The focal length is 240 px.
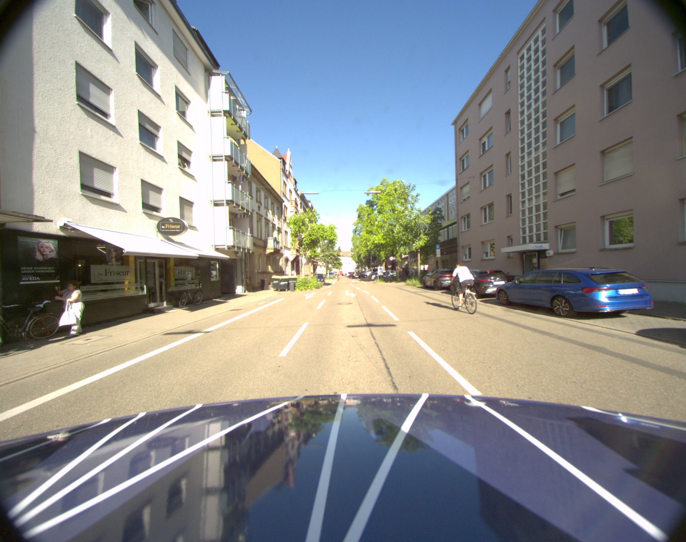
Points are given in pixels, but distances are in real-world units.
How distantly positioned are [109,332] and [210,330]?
10.4ft

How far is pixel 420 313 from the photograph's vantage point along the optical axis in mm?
9251

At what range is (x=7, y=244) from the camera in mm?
5807

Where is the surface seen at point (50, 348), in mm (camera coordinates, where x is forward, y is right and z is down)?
(6027, -7360, 1875)

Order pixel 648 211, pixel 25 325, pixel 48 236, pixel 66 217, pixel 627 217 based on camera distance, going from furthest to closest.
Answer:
pixel 627 217 → pixel 648 211 → pixel 66 217 → pixel 48 236 → pixel 25 325

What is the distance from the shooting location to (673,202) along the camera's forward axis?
7.94 meters

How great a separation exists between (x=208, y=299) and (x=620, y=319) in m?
17.8

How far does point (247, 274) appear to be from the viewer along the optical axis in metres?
19.8

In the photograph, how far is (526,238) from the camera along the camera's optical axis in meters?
14.9

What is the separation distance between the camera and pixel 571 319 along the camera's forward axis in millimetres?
7059

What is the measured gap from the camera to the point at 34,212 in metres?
6.39

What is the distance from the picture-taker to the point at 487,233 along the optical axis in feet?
60.6

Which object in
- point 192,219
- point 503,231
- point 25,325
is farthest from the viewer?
point 503,231

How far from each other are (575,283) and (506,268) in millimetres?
10207

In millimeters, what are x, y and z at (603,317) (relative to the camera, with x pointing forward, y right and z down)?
(7488, 8049, 1374)

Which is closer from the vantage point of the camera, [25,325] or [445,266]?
[25,325]

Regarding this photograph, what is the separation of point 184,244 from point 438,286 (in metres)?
16.0

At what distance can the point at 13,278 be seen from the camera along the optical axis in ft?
19.3

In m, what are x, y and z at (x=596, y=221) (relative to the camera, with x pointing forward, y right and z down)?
(10.41, 10.90, -2.23)

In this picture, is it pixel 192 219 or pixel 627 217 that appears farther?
pixel 192 219

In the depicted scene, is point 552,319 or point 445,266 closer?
point 552,319

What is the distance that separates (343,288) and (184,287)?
1425 cm

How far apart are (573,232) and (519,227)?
324cm
